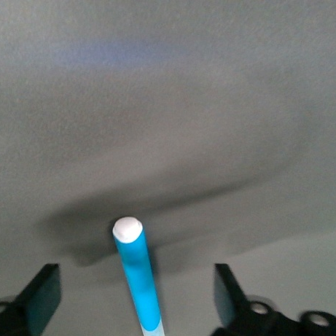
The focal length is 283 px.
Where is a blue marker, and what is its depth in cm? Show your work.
Location: (137, 278)
Edge pixels: (129, 287), (154, 280)
Apparent size = √((154 − 129)² + (287 − 280)²) = 26 px
True size ≈ 1.5 cm
Depth = focal length × true size ÷ apparent size = 283 × 1.5 ÷ 26 = 16.3 cm
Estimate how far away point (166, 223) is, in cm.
15.4
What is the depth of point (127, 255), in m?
0.147
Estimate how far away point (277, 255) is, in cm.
18.2
